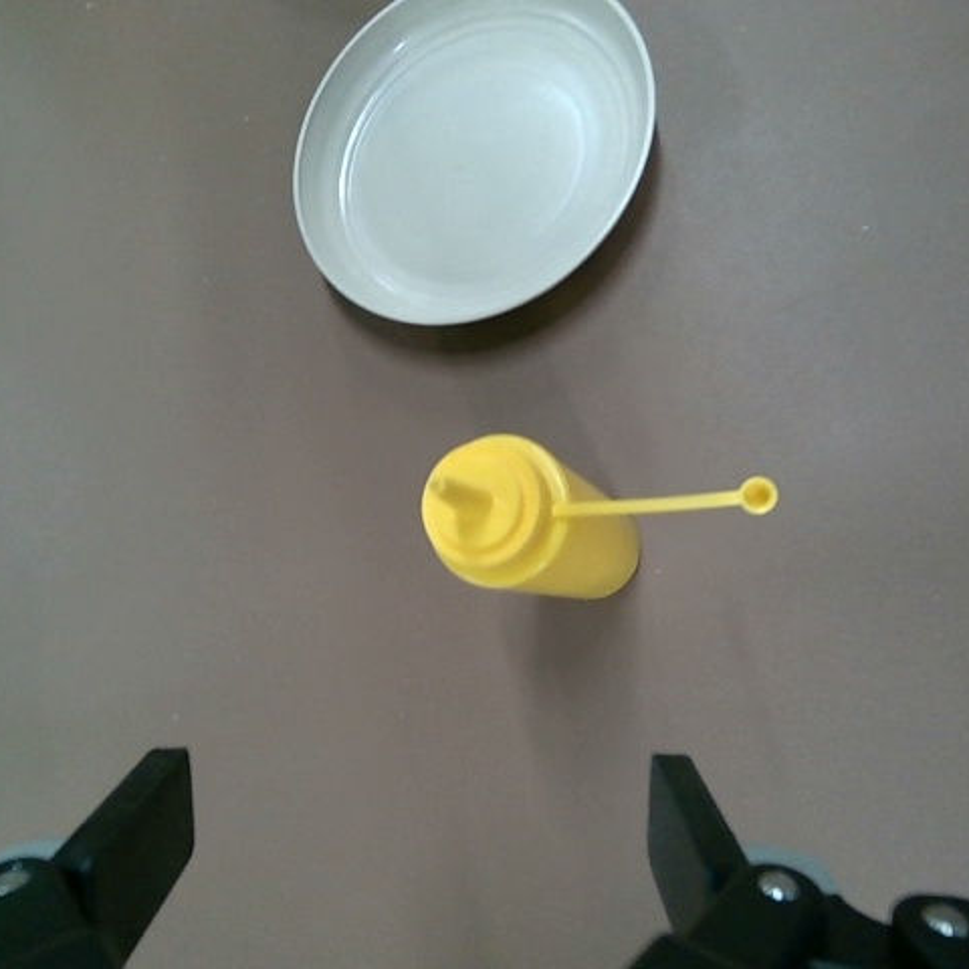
Tell me the horizontal and vertical moves to align the end effector with the yellow bottle at column 499, row 493. Tell me briefly.
0.017 m to the right and 0.050 m up.

Is the yellow bottle at column 499, row 493 still farther away than 0.036 m along the line the tool tip is pointing? Reply YES or NO.
YES.

